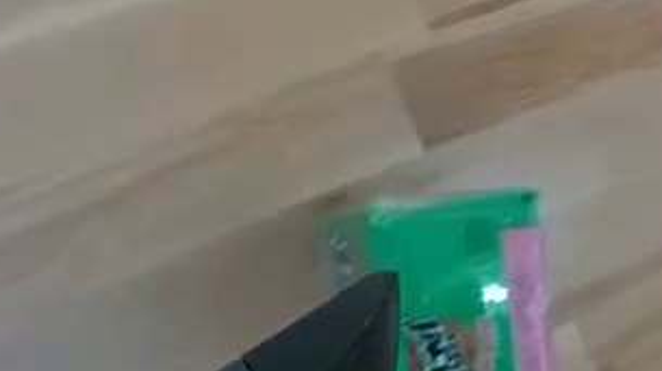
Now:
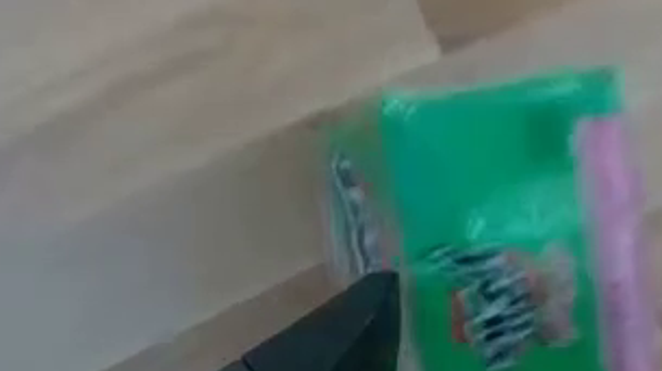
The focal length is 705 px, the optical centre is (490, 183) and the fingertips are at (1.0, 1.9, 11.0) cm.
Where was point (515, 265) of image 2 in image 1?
[453, 332]
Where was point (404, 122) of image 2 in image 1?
[382, 228]
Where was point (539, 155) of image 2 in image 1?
[476, 252]
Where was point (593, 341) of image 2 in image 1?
out of view
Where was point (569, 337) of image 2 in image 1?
out of view
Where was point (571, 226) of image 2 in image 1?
[497, 304]
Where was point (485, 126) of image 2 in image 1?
[438, 232]
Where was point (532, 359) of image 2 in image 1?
out of view
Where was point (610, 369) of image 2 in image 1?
out of view
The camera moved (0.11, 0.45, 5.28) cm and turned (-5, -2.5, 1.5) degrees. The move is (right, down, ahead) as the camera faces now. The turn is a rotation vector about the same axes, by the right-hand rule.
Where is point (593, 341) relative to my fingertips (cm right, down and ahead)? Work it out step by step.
Match in image 1: out of view, so can't triangulate
Estimated depth ≈ 11.0 cm
Right of the camera = (x − centre x) × depth ÷ focal length = (593 − 490) × 11.0 ÷ 705 = 1.6 cm
Down from the camera = (y − centre y) × depth ÷ focal length = (341 − 183) × 11.0 ÷ 705 = 2.5 cm
Offset = (right, down, depth) − fingertips = (1.6, 2.5, 11.0) − (1.0, 1.9, 11.0) = (0.6, 0.6, 0.0) cm
Would the fingertips close on that exact spot? yes
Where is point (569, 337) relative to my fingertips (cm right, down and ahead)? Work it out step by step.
Match in image 1: out of view, so can't triangulate
Estimated depth ≈ 10.9 cm
Right of the camera = (x − centre x) × depth ÷ focal length = (569 − 490) × 10.9 ÷ 705 = 1.2 cm
Down from the camera = (y − centre y) × depth ÷ focal length = (337 − 183) × 10.9 ÷ 705 = 2.4 cm
Offset = (right, down, depth) − fingertips = (1.2, 2.4, 10.9) − (1.0, 1.9, 11.0) = (0.2, 0.5, -0.1) cm
Would the fingertips close on that exact spot? yes
